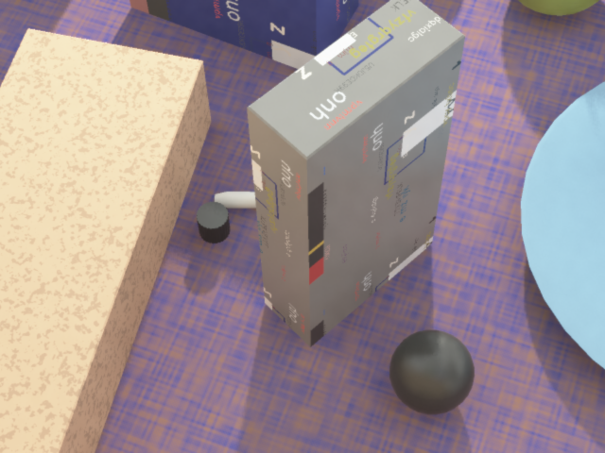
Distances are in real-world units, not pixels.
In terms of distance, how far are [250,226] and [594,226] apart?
0.192m

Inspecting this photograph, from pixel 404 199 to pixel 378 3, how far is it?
0.697ft

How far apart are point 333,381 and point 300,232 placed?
0.388 feet

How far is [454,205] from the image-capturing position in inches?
26.50

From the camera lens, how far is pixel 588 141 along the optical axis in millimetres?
679

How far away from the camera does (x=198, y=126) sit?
67.5 cm

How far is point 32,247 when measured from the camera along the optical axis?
59.5 cm

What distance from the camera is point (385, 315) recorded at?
638 mm

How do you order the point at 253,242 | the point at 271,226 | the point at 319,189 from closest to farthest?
the point at 319,189
the point at 271,226
the point at 253,242

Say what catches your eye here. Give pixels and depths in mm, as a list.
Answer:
- cap (213, 222): 650 mm
- ball (431, 372): 576 mm
- box (353, 163): 510 mm

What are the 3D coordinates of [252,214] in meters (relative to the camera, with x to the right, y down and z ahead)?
(-0.028, -0.007, 0.672)

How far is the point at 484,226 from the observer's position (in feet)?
2.185

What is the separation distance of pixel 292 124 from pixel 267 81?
243mm

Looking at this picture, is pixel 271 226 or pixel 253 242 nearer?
pixel 271 226

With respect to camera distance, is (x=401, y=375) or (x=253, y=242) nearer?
(x=401, y=375)

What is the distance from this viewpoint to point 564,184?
2.178 ft

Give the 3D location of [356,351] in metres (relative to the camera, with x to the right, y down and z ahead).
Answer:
(0.029, 0.067, 0.627)

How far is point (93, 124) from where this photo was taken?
0.634 metres
